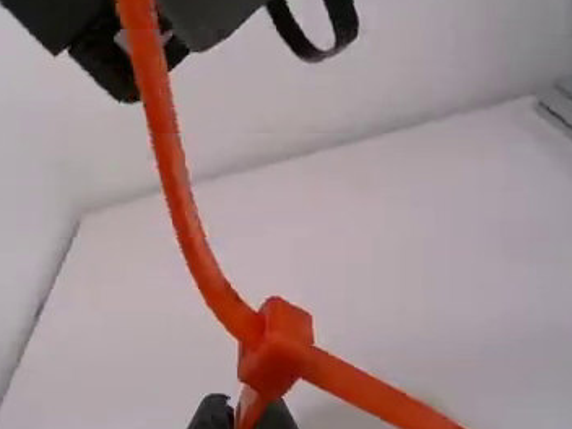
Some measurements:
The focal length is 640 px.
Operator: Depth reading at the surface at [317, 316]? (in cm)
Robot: 61.9
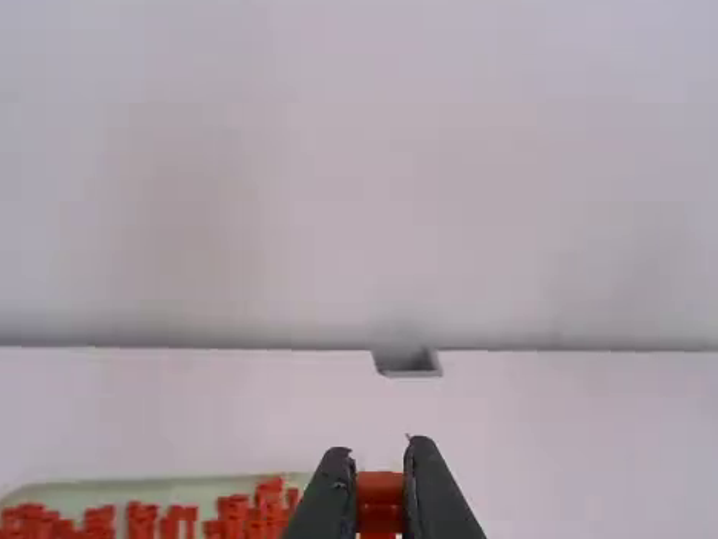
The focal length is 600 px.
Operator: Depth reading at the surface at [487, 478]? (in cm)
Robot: 50.2
